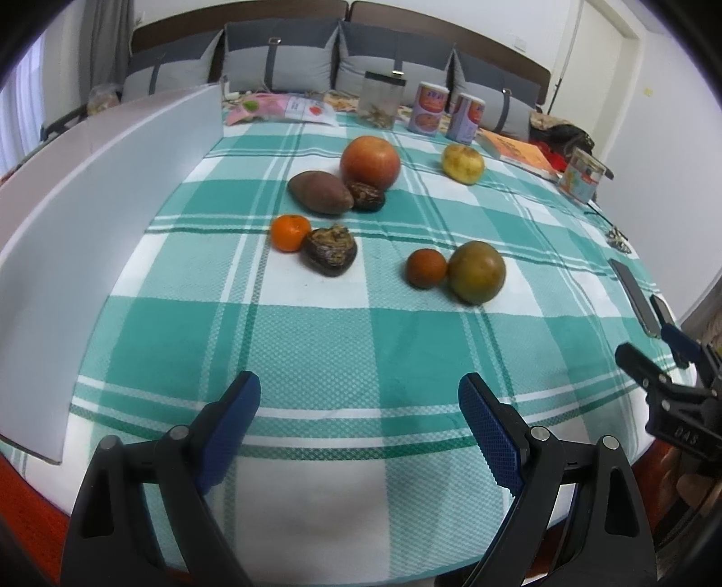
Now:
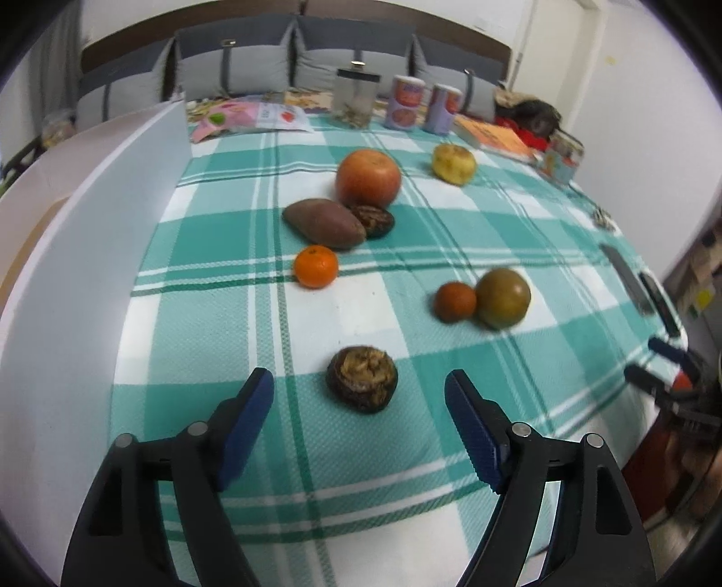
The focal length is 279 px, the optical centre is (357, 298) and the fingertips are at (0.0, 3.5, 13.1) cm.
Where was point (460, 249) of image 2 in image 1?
[449, 233]
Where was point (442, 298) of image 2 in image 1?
[412, 261]
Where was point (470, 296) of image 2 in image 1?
[440, 262]
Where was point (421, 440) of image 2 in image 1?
[359, 383]
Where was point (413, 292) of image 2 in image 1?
[388, 257]
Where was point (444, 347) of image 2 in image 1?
[407, 306]
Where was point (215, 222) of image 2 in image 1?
[228, 186]
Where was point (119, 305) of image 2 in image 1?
[131, 239]
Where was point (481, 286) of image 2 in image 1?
[454, 255]
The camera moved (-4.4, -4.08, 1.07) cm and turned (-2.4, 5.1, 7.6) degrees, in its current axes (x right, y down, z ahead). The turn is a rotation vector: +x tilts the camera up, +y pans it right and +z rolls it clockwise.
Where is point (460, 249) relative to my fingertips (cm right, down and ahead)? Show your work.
Same point in image 1: (449, 233)
Lens distortion: small
Without the rotation = (449, 233) rotated by (2.4, -5.1, -7.6) degrees = (413, 212)
Disparity in x = 413 − 460 = -47 px
Pixels from centre = 413 − 357 = 56 px
Depth = (focal length × move right − pixels from centre × move ahead) / disparity = (279 × (-4.4) − 56 × 1.07) / (-47) = (-1227.6 − 59.92) / (-47) = -1287.52 / (-47) = 27.4 cm
Right of the camera ≈ 10.8 cm
Down from the camera ≈ -5.1 cm
From the fingertips = (right, down, depth) − fingertips = (10.8, -5.1, 27.4) − (0.0, 3.5, 13.1) = (10.8, -8.6, 14.3) cm
Between the fingers? no
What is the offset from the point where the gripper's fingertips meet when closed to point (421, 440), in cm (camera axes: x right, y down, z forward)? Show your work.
Same point in image 1: (359, 383)
Lens distortion: too large to triangulate
Depth by eye ≈ 14.6 cm
Right of the camera ≈ 3.8 cm
Down from the camera ≈ 8.4 cm
From the fingertips = (right, down, depth) − fingertips = (3.8, 8.4, 14.6) − (0.0, 3.5, 13.1) = (3.8, 4.9, 1.5) cm
Between the fingers? no
